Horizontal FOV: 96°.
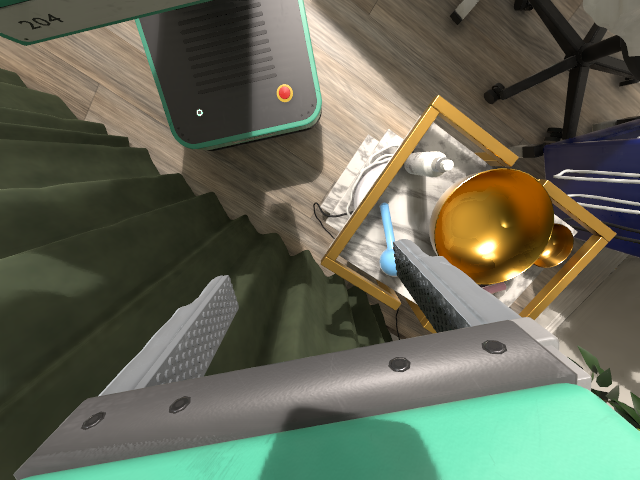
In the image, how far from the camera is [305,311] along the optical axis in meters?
0.751

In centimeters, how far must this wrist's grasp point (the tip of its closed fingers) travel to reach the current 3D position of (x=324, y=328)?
67.8

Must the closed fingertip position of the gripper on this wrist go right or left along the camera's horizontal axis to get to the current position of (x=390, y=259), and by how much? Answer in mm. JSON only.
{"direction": "right", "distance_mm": 126}

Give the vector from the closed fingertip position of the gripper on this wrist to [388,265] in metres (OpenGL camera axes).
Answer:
(0.123, -0.022, -0.319)

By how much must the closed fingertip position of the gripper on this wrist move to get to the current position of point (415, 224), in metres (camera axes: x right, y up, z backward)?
(0.179, 0.051, -0.349)

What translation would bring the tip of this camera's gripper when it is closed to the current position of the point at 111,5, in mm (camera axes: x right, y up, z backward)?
(-196, 247, -94)

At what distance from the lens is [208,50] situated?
817 mm

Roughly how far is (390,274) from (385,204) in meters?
0.123

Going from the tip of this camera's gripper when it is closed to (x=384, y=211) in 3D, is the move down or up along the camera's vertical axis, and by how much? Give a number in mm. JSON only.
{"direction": "up", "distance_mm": 72}

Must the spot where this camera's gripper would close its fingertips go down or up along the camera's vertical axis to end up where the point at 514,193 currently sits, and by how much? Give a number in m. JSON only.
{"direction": "up", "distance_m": 0.101}

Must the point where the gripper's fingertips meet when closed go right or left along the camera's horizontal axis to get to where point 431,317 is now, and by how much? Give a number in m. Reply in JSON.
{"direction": "right", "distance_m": 0.053}

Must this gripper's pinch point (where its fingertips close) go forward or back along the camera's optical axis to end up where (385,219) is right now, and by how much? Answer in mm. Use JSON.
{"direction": "forward", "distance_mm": 326}

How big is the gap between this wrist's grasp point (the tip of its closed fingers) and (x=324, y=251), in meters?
1.063

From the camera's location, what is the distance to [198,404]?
65 millimetres

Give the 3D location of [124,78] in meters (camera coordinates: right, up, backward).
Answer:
(-0.714, 0.590, -1.061)

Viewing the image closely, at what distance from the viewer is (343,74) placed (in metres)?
1.065

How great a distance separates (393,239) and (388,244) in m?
0.012

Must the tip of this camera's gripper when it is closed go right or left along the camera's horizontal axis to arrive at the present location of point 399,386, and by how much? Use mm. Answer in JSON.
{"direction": "right", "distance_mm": 20}

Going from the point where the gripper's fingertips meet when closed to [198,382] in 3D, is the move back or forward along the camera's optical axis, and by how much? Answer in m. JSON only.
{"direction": "back", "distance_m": 0.112}
